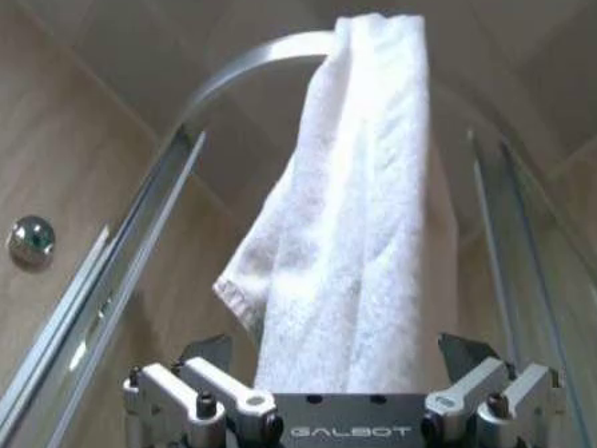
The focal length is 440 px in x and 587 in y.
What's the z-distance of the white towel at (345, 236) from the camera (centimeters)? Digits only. 38.7
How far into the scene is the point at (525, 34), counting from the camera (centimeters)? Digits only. 105.3
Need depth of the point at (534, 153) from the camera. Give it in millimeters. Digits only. 1200
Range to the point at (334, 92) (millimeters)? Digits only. 576
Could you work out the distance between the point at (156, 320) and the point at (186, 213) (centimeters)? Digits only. 29.7
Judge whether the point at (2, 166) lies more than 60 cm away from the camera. Yep
